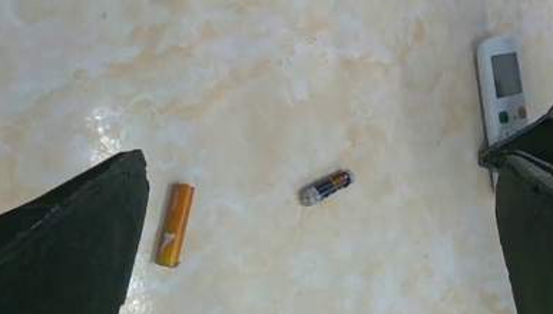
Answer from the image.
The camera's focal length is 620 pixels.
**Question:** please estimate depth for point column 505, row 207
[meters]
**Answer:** about 0.139 meters

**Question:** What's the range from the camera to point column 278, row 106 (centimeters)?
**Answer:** about 38.9 centimeters

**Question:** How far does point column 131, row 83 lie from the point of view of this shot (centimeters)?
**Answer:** about 32.8 centimeters

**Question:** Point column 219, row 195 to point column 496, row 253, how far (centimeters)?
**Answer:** about 29.1 centimeters

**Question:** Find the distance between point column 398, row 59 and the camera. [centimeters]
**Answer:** about 46.1 centimeters

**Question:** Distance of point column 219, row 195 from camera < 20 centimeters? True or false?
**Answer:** false

